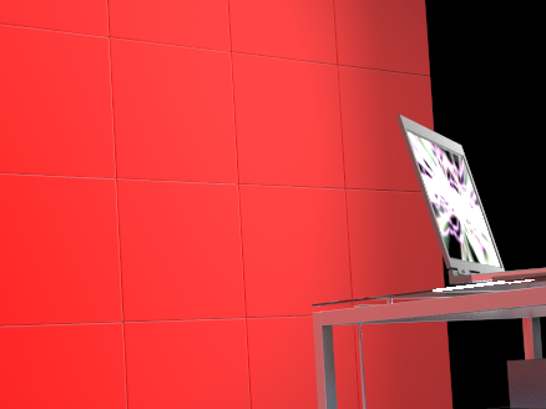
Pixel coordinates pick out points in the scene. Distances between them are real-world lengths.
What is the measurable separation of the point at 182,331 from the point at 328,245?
0.74 meters

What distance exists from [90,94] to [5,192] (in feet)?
1.56

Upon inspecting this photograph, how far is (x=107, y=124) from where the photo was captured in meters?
3.87

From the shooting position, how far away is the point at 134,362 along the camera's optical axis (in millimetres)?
3785

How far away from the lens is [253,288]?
13.5 ft

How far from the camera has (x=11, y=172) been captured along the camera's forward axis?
3.65 meters

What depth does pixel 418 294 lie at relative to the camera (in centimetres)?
175

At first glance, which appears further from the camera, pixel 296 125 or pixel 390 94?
pixel 390 94

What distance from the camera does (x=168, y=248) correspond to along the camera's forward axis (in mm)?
3928

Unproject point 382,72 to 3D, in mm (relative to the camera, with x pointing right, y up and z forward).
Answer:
(448, 538, 4603)

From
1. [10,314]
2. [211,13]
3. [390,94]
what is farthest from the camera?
[390,94]

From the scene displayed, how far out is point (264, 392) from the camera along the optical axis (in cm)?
406

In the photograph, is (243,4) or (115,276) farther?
(243,4)

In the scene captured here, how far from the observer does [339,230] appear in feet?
14.3

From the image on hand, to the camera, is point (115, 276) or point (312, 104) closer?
point (115, 276)

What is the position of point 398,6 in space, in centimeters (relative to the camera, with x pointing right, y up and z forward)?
(52, 82, 470)

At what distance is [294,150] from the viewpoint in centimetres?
430

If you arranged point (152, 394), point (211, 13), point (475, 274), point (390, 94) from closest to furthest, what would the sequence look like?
1. point (475, 274)
2. point (152, 394)
3. point (211, 13)
4. point (390, 94)

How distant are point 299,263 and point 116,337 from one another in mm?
826

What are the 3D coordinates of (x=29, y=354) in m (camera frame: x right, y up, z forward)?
(-0.80, -0.49, 3.58)

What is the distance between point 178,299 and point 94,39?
956 millimetres

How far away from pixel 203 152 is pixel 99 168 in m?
0.43

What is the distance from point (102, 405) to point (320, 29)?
1747 mm
